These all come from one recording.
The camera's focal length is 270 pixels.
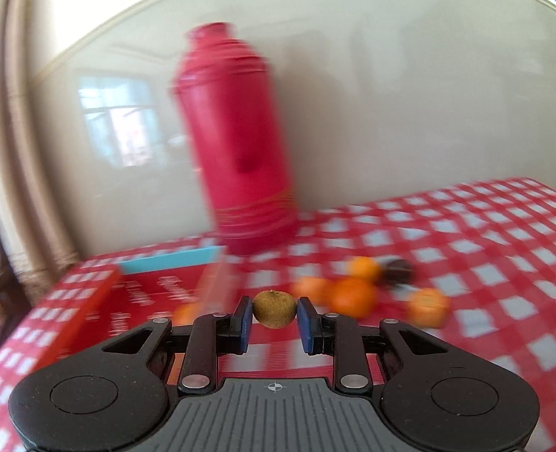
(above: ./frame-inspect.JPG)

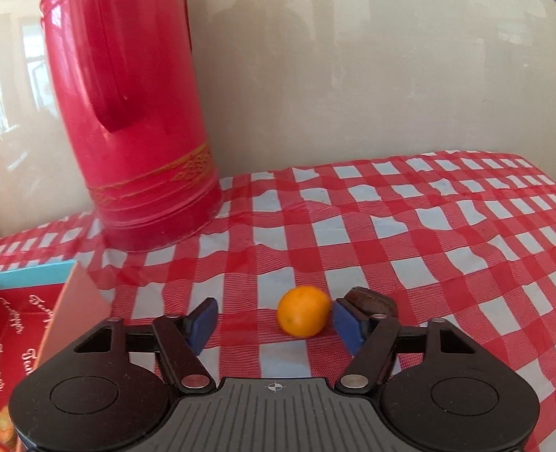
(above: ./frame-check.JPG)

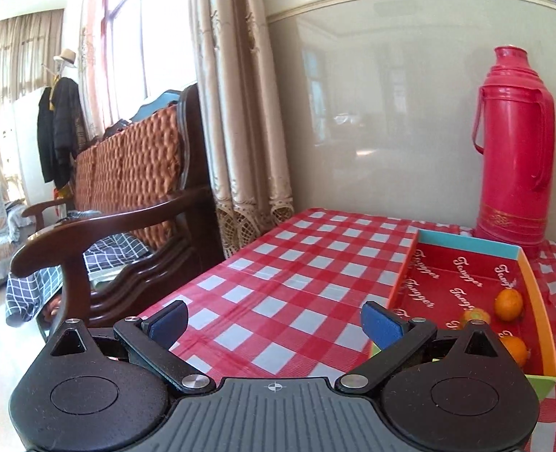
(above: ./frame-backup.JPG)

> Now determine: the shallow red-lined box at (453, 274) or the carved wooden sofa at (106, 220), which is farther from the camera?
carved wooden sofa
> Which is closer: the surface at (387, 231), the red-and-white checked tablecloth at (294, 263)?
red-and-white checked tablecloth at (294, 263)
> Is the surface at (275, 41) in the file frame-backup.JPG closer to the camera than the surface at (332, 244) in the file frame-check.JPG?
no
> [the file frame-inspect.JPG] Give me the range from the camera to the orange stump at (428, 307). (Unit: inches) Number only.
7.7
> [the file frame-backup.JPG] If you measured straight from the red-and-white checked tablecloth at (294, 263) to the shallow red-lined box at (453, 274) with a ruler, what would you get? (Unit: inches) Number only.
9.5
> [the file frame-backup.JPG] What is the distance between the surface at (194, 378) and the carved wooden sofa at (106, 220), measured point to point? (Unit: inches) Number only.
22.4
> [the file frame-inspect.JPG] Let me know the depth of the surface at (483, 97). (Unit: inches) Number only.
16.1
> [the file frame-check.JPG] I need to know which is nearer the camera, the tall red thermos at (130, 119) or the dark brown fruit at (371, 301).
dark brown fruit
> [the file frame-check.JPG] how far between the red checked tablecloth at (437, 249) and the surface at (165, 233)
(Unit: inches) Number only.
9.9
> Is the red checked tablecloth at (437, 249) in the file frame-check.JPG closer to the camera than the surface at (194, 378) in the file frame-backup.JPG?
no
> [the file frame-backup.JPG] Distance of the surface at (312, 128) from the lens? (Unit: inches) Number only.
25.2
